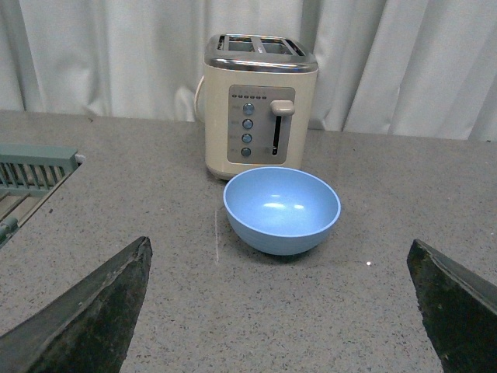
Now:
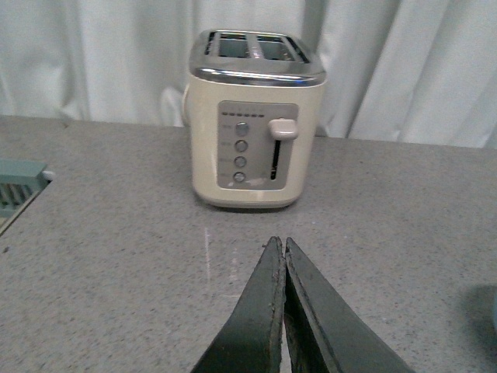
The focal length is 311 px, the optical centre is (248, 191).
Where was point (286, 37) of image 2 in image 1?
[285, 40]
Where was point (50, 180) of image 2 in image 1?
[80, 163]
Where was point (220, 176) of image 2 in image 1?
[230, 151]
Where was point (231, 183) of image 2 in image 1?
[239, 157]
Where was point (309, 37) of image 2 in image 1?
[306, 41]
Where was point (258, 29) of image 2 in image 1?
[261, 34]
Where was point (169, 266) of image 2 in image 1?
[187, 223]
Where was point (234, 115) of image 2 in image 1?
[242, 97]
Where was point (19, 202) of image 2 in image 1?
[53, 184]
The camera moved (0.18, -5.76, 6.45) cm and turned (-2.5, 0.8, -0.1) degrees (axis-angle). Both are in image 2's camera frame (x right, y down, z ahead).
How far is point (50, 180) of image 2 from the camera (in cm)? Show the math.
Match in image 1: (80, 163)
Lens distortion: small
With the camera's turn undone = (80, 163) rotated by (2.5, -0.8, 0.1) degrees = (74, 149)
Disparity in y = 149 - 180 = -31 px
Pixels from centre = 149 - 191 = -42 px
Depth = (focal length · move down - pixels from centre · move ahead) / disparity = (311 · (-5.76) - (-42) · 6.45) / (-31) = (-1791.36 - (-270.9)) / (-31) = -1520.46 / (-31) = 49.0 cm
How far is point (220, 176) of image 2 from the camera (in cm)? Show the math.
Match in image 1: (230, 151)
Lens distortion: small
With the camera's turn undone = (230, 151) rotated by (2.5, -0.8, 0.1) degrees = (226, 137)
Disparity in y = 137 - 176 = -39 px
Pixels from centre = 137 - 191 = -54 px
Depth = (focal length · move down - pixels from centre · move ahead) / disparity = (311 · (-5.76) - (-54) · 6.45) / (-39) = (-1791.36 - (-348.3)) / (-39) = -1443.06 / (-39) = 37.0 cm
